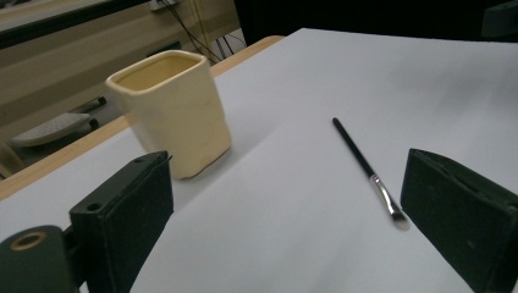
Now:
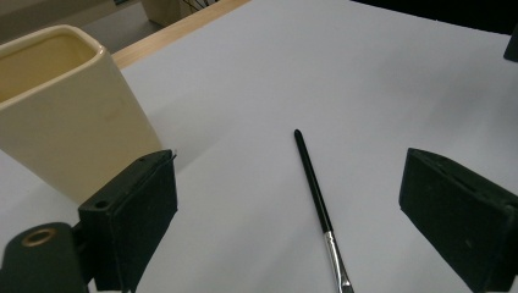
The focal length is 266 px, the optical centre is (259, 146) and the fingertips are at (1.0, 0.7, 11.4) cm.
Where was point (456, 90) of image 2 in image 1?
[458, 82]
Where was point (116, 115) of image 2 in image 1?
[209, 104]
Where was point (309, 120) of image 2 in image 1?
[341, 112]
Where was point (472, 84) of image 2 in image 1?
[471, 76]
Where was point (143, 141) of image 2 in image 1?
[222, 130]
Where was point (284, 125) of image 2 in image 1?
[321, 116]
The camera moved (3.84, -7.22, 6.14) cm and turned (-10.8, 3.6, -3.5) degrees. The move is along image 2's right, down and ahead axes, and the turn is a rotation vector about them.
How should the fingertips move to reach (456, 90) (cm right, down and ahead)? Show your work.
In image 1: (458, 82)
Lens distortion: small
With the camera's turn undone = (458, 82) rotated by (10.8, -3.6, 3.5) degrees = (449, 42)
Shift in y = 42 − 90 = -48 px
Pixels from centre = 42 − 146 = -104 px
Depth = (focal length × move down − pixels from centre × move ahead) ÷ shift = (266 × (-7.22) − (-104) × 6.14) ÷ (-48) = (-1920.52 − (-638.56)) ÷ (-48) = -1281.96 ÷ (-48) = 26.7 cm
Right of the camera ≈ 20.0 cm
Down from the camera ≈ -5.7 cm
From the fingertips = (right, down, depth) − fingertips = (20.0, -5.7, 26.7) − (1.0, 0.7, 11.4) = (19.0, -6.4, 15.3) cm
Would closing now pinch that exact spot? no
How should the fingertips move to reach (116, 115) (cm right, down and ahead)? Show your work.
In image 1: (209, 104)
Lens distortion: small
With the camera's turn undone = (209, 104) rotated by (10.8, -3.6, 3.5) degrees = (193, 46)
Shift in x = 193 − 116 = 77 px
Pixels from centre = 193 − 259 = -66 px
Depth = (focal length × move right − pixels from centre × move ahead) ÷ shift = (266 × 3.84 − (-66) × 6.14) ÷ 77 = (1021.44 − (-405.24)) ÷ 77 = 1426.68 ÷ 77 = 18.5 cm
Right of the camera = (x − centre x) × depth ÷ focal length = (116 − 259) × 18.5 ÷ 266 = -9.9 cm
Down from the camera = (y − centre y) × depth ÷ focal length = (115 − 146) × 18.5 ÷ 266 = -2.2 cm
From the fingertips = (right, down, depth) − fingertips = (-9.9, -2.2, 18.5) − (1.0, 0.7, 11.4) = (-10.9, -2.9, 7.1) cm
Would closing now pinch that exact spot? no
